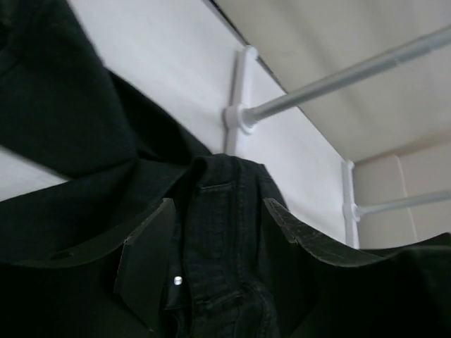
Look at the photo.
[request] Left or right: which way must the jaws travel to line up with the metal button near (177, 280)?
[reply] Left.
[request] In the approach direction, what's the distance between the fingertips and the waistband near (218, 239)?
[reply] 2.4 in.
